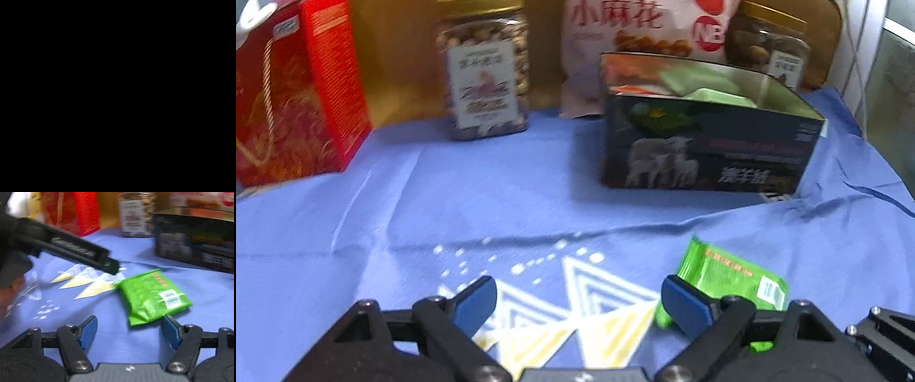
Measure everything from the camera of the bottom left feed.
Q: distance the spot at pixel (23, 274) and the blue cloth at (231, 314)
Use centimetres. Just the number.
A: 23.0
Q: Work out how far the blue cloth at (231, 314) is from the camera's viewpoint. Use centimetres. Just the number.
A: 14.3
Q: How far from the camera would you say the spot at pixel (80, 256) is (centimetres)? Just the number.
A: 13.8
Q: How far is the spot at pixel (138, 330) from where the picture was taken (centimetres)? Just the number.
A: 15.7
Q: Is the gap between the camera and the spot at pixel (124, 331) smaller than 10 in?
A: Yes
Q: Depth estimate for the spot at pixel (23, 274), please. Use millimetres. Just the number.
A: 153
